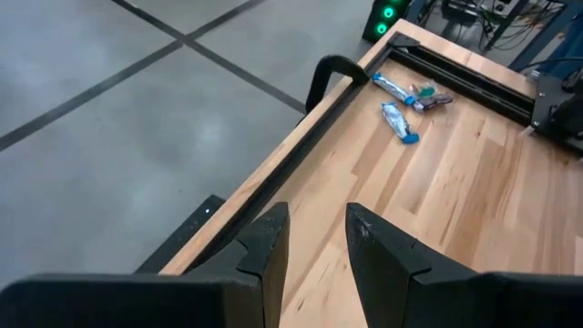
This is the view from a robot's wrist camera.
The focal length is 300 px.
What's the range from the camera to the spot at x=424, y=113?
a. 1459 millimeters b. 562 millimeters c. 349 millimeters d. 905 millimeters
b.
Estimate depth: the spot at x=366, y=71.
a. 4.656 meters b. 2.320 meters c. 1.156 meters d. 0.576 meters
d.
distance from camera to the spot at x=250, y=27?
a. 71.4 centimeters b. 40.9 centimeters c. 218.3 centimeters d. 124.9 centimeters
c.
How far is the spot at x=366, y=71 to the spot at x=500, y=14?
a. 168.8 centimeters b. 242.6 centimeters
b.
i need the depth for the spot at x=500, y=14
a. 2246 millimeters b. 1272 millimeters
a.
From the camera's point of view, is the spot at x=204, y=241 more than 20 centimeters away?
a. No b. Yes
b.
